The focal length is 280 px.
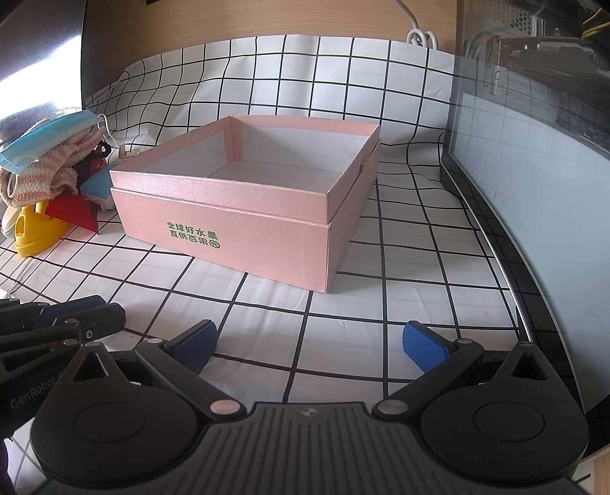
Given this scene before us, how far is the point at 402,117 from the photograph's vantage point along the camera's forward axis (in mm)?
314

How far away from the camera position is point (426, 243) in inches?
8.71

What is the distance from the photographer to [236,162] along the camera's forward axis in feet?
1.140

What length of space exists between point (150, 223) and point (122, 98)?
0.381 m

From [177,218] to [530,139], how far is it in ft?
0.827

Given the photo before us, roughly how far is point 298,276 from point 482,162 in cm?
19.9

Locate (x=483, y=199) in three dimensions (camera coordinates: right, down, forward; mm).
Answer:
(146, -46, 205)

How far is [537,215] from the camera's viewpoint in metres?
0.135

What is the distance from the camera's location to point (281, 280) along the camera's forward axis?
0.184m

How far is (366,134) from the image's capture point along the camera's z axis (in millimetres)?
292

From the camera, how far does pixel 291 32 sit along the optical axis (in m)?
0.310

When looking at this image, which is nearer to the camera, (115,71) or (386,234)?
(386,234)

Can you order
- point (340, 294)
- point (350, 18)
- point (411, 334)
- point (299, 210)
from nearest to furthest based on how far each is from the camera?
point (411, 334), point (299, 210), point (340, 294), point (350, 18)

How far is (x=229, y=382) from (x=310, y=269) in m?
0.081

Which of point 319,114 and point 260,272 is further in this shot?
point 319,114

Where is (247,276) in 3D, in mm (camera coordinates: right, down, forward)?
(-42, 15, 189)

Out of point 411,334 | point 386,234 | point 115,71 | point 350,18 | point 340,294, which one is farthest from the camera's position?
point 115,71

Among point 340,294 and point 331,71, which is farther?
point 331,71

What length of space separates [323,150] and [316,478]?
1.053 feet

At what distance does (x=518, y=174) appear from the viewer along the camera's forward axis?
0.518 ft

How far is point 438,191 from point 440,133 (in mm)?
90

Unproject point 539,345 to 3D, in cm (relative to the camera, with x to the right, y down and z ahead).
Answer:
(11.7, 4.7, 10.5)

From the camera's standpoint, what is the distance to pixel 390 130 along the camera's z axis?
32.9cm
